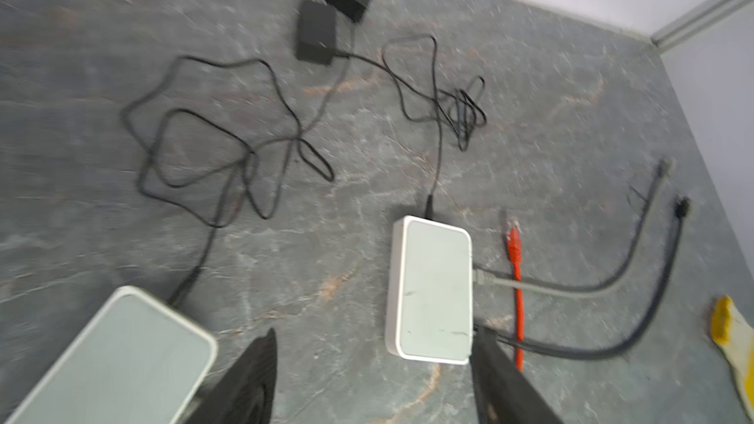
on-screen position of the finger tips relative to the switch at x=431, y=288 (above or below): below
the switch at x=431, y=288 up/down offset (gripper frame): down: 113 mm
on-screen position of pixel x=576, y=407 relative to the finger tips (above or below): below
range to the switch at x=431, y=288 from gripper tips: 187 mm
